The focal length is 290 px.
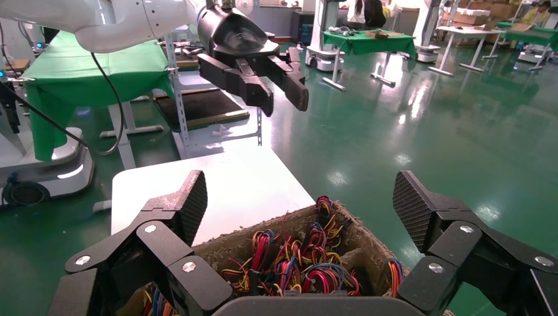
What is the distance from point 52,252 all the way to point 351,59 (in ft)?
14.45

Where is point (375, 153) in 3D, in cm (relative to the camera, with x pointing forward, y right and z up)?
(227.9, 75.0, 5.9)

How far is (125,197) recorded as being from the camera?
88.7 cm

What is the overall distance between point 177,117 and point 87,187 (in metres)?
0.81

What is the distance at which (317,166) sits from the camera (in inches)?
84.44

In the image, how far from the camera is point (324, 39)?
4.10 m

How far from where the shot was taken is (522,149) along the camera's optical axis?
90.53 inches

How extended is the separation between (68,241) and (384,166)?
2033 millimetres

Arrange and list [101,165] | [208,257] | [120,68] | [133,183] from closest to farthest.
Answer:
[208,257]
[133,183]
[120,68]
[101,165]

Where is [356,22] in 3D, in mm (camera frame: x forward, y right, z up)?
(4964, 1311, 2420)

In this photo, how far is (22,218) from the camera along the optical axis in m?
1.64

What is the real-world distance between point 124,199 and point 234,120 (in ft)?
3.56

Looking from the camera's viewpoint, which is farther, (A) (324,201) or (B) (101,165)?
(B) (101,165)

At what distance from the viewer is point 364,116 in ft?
9.32

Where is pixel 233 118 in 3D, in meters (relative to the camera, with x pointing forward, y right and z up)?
(1.856, -0.307, 0.278)

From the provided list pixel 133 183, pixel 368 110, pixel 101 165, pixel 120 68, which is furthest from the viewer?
pixel 368 110

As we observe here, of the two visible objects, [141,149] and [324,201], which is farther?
[141,149]

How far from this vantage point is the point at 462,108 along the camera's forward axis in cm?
296.2

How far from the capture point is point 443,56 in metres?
4.87

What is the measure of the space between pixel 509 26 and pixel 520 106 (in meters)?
3.03

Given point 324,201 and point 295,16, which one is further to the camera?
point 295,16

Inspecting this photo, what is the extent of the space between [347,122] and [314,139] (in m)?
0.45

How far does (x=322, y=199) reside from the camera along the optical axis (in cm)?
47.8
